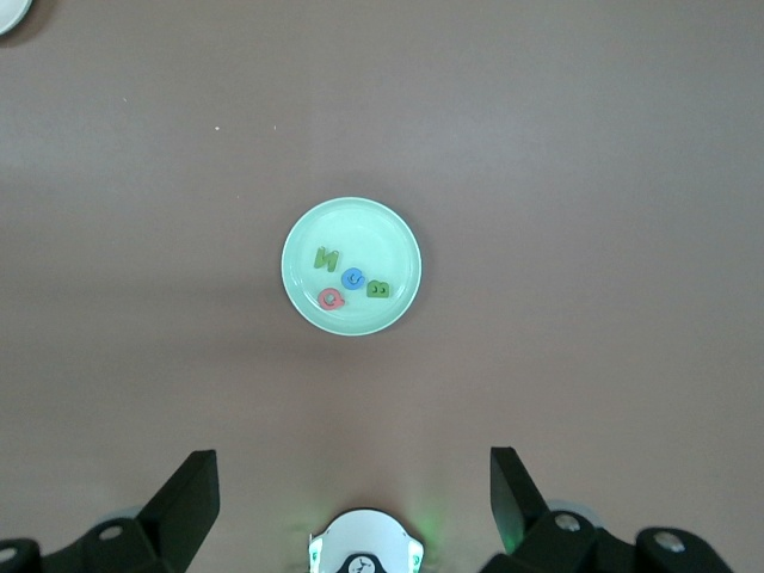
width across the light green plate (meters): 0.197
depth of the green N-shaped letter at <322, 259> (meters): 0.676
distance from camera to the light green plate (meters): 0.675
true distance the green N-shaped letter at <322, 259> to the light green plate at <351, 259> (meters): 0.042
